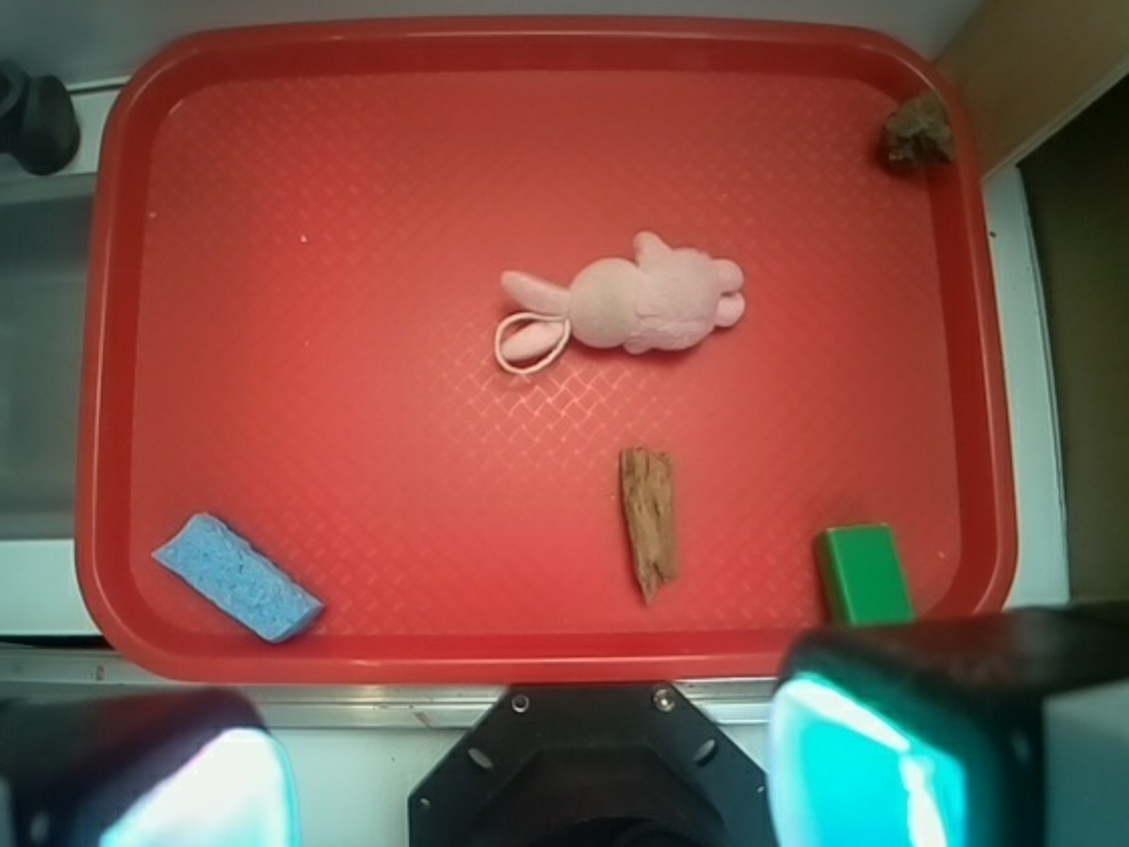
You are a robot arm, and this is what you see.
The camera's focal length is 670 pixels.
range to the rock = 11 inches.
